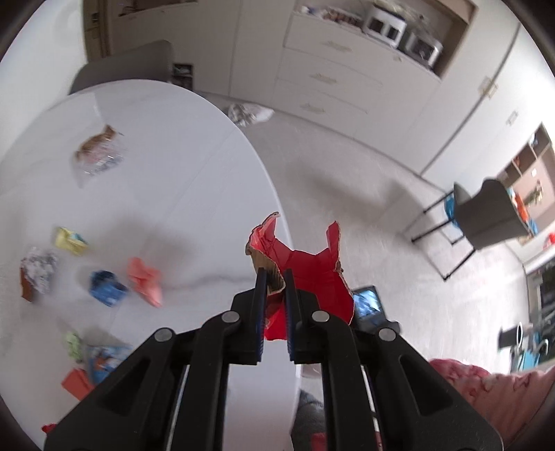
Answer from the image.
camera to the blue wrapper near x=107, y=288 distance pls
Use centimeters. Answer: about 17.7 cm
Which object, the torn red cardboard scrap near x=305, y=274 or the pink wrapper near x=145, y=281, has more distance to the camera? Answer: the pink wrapper
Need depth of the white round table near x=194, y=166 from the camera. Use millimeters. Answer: about 315 mm
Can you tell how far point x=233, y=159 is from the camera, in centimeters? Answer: about 33.5 cm
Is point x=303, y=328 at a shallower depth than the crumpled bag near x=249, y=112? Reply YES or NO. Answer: YES
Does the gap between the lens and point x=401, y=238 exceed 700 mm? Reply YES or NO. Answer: YES
